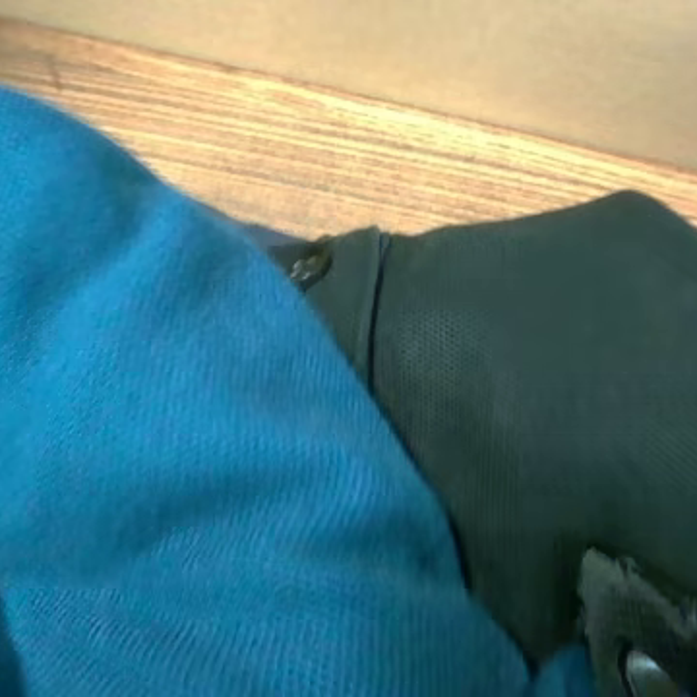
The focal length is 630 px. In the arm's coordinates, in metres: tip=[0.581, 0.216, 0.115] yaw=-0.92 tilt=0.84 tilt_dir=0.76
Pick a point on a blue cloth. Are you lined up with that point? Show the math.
Blue cloth: pixel (6, 361)
Going straight down, the gripper lands at: (270, 571)
Gap right in the image ≈ -0.038 m
Gap up in the image ≈ 0.029 m
Image right, in the arm's axes = (cos(yaw), sin(yaw)) = (cos(-0.92), sin(-0.92)) = (0.606, -0.796)
Image up, in the arm's axes = (-sin(yaw), cos(yaw)) = (0.796, 0.606)
Move = gap right × image right + gap up × image up = -0.038 × (0.606, -0.796) + 0.029 × (0.796, 0.606) = (0.000, 0.048) m
Target = tip + move = (0.581, 0.216) + (0.000, 0.048) = (0.581, 0.264) m
Distance to move = √(0.000² + 0.048²) = 0.048 m
Lined up (within 0.02 m)? 0.048 ≥ 0.02, so no
